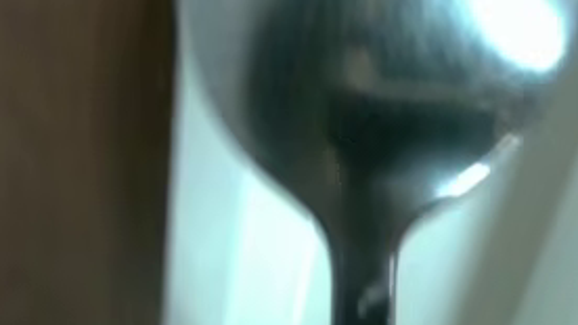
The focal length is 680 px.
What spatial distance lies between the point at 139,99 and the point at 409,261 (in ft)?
0.34

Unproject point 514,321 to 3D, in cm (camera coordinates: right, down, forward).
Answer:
(7.5, 5.3, 21.7)

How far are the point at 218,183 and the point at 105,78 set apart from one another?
73 millimetres

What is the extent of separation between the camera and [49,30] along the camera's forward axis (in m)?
0.23

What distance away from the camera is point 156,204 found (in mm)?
244

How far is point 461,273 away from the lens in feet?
0.71

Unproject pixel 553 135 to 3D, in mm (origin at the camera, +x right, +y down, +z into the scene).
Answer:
(77, -8, 192)

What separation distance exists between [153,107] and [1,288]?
4.42 inches

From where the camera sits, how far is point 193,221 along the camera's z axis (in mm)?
184

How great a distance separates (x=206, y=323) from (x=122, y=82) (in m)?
0.08

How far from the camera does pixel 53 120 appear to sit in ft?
0.79

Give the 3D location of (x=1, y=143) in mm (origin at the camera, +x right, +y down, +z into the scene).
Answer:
(-101, -6, 250)

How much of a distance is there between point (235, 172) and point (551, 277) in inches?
3.92

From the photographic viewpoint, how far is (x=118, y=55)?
22.4 cm

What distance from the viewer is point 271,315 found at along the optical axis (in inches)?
9.27

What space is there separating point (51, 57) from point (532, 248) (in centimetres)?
16.6

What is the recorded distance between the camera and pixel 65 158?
24.5 centimetres

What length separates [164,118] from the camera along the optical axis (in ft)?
0.75
